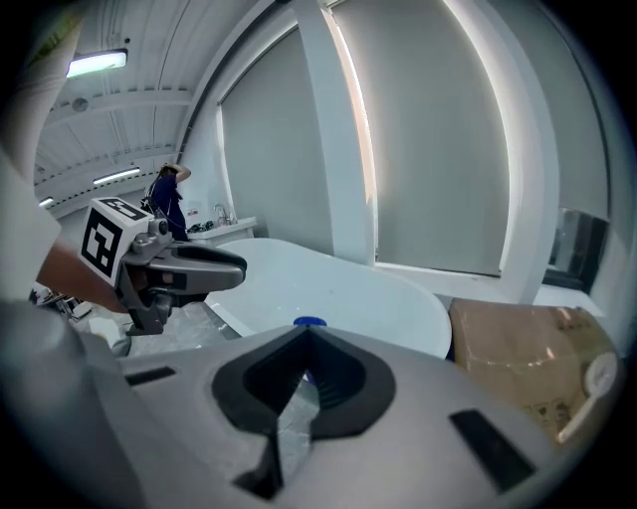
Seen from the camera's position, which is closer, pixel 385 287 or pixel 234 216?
pixel 385 287

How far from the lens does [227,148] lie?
1.407m

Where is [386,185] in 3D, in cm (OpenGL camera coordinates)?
(38.7, 39.1, -74.3)

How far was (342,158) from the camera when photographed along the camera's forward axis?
67.2 centimetres

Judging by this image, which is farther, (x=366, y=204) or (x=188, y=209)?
(x=188, y=209)

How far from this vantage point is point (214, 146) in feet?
4.687

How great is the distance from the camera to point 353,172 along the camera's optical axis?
0.669 m

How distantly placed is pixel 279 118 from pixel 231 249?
109.8 centimetres

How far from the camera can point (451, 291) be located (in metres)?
0.595

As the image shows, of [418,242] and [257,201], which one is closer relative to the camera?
[418,242]

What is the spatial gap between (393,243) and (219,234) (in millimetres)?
1283

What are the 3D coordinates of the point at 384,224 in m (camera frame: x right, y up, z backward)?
(0.398, 0.186, -0.825)

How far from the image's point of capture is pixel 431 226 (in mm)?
681

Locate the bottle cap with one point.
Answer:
(310, 321)

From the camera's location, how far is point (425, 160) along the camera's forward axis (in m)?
0.583

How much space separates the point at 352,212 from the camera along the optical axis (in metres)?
0.748

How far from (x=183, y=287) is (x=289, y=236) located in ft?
3.930

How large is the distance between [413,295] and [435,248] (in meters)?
0.382
